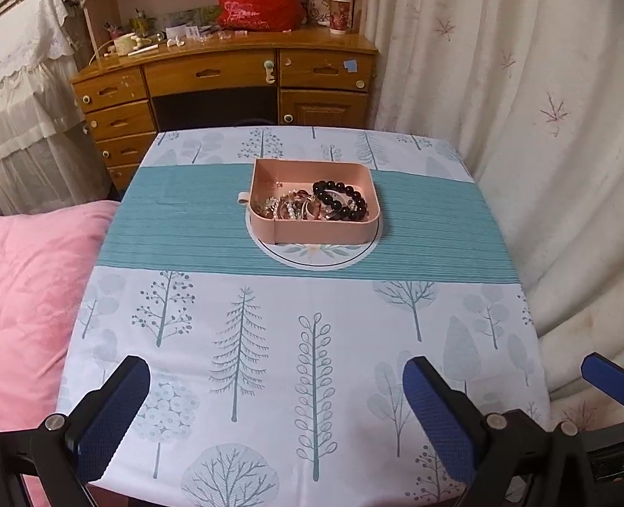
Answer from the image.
Estimate how far from the lens the round white mat seen at <319, 254> is. (in centimeters) Just the number.
Answer:
42.6
Which of these is closer to the viewer: the wooden desk seen at <232, 86> or the worktop seen at <295, 375>?
Answer:
worktop
Next: the spot at pixel <152, 110> or the spot at pixel <481, 385>, which is closer to the camera?
Answer:
spot at pixel <481, 385>
The spot at pixel <207, 498> vs the spot at pixel <50, 206>, which is nearer the lens?
Answer:
spot at pixel <207, 498>
How much larger is the depth of the spot at pixel <261, 146> than that of the spot at pixel <254, 380>, in centimeters? Just the number.
Answer:
25.6
